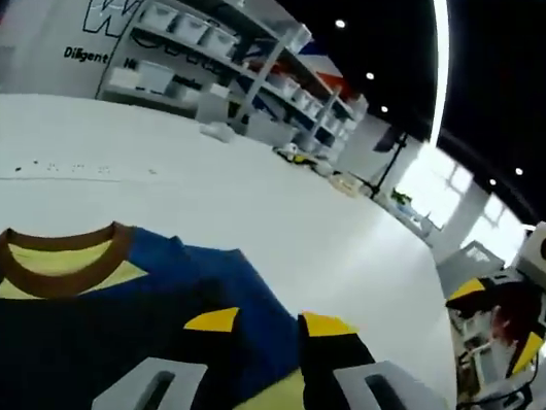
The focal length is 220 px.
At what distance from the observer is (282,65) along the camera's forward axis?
2.828 metres

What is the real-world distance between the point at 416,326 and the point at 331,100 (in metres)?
3.549

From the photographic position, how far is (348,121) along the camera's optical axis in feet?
14.797

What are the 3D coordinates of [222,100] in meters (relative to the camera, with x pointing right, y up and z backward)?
(-0.508, 1.054, -1.981)

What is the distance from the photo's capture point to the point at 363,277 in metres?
0.353

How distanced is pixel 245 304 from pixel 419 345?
11.53 inches

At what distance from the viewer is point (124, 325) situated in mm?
105

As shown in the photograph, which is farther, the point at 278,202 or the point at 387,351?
the point at 278,202

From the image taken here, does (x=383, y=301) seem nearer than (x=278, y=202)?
Yes

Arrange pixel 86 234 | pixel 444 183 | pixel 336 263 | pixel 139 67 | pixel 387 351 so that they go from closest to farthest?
pixel 86 234 → pixel 387 351 → pixel 336 263 → pixel 139 67 → pixel 444 183

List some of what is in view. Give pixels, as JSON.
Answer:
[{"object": "garment", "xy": [84, 319]}, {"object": "brown-ribbed collar", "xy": [63, 258]}]

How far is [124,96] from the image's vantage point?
1.579 m

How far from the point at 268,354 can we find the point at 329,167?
47.50 inches

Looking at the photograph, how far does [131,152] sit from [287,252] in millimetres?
326

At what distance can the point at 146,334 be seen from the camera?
110 mm

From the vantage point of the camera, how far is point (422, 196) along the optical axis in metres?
4.704

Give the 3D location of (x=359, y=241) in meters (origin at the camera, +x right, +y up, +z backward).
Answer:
(0.219, -0.091, -0.522)

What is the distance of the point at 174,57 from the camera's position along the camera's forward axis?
72.90 inches
